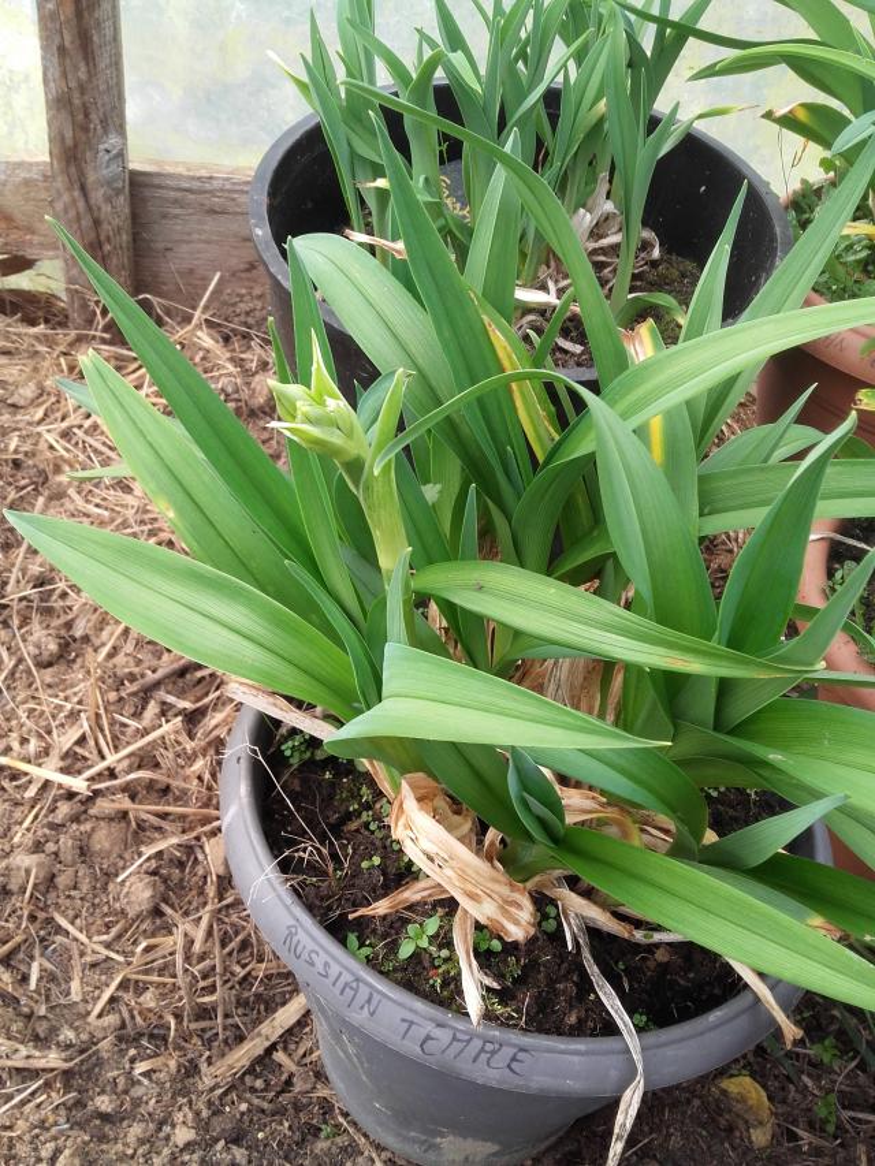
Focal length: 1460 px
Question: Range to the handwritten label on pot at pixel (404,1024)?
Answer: 67.2 cm

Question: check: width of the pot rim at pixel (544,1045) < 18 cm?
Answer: no

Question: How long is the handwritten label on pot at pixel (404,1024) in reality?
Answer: 12.6 cm

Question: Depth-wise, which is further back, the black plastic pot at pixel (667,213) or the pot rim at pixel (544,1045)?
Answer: the black plastic pot

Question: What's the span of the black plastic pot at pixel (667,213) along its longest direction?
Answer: 39.9 cm

